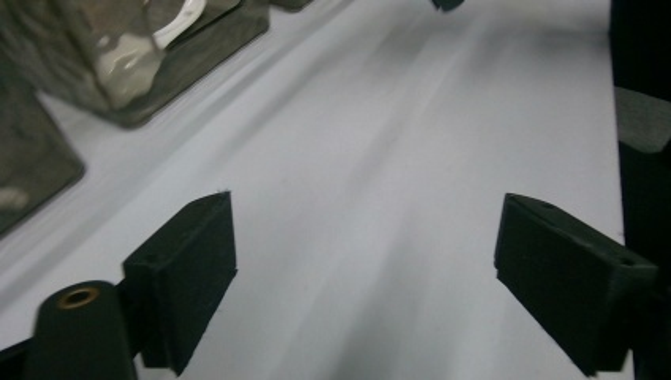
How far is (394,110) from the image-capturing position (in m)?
0.229

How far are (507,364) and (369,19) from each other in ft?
0.922

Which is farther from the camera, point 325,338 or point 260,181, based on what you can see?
point 260,181

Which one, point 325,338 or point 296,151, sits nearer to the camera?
point 325,338

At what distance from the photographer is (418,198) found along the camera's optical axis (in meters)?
0.185

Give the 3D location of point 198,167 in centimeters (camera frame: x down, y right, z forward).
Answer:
(-1.3, -7.5, 18.7)

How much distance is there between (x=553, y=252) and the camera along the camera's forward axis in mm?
75

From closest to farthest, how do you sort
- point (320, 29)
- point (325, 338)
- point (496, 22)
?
1. point (325, 338)
2. point (320, 29)
3. point (496, 22)

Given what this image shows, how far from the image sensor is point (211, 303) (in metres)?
0.083

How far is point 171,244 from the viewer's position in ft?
0.230

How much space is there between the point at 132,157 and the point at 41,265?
0.066m

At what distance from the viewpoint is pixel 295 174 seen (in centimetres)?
18.8

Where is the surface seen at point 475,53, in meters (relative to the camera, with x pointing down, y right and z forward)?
(-0.113, 0.115, 0.282)

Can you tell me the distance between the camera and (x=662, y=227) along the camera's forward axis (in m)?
0.262

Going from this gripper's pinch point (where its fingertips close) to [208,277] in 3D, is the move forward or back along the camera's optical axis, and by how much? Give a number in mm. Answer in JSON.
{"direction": "back", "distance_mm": 33}

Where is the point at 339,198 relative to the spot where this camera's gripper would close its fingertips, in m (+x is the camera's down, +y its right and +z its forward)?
(-0.003, -0.008, 0.067)

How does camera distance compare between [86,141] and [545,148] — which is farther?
[545,148]

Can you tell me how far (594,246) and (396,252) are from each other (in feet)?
0.330

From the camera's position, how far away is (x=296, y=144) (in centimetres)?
20.2

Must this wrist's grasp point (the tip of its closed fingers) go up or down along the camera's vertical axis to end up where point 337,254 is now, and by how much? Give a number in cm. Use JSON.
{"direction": "down", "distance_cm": 2.2}

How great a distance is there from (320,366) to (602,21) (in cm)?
41.0

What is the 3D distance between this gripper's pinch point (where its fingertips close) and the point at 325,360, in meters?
0.063

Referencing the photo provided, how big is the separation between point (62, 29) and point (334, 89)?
14.8cm

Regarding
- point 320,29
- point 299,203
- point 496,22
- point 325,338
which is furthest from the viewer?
point 496,22

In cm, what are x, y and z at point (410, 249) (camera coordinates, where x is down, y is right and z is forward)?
(2.8, 3.6, 16.6)

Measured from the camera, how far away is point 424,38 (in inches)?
11.43

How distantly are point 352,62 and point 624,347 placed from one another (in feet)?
0.775
